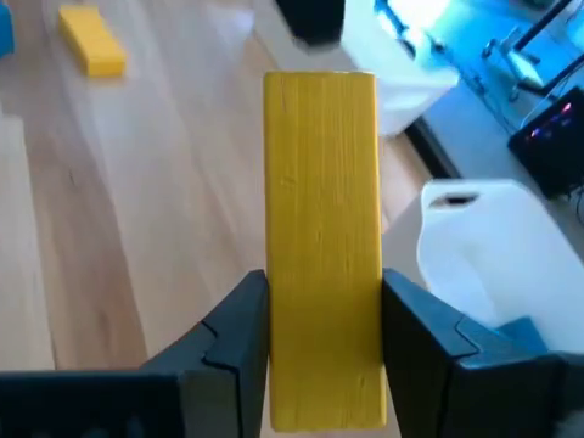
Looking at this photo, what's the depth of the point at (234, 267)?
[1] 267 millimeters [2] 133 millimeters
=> 1
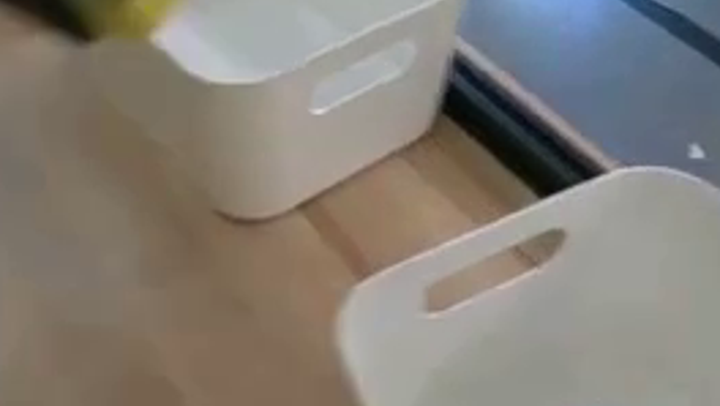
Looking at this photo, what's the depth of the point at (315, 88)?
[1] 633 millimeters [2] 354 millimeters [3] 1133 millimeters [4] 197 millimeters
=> 2
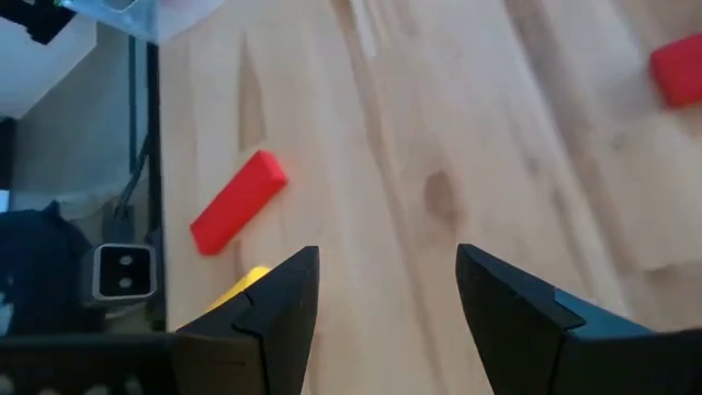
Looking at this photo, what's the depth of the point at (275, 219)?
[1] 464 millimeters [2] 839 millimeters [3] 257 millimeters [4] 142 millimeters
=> 3
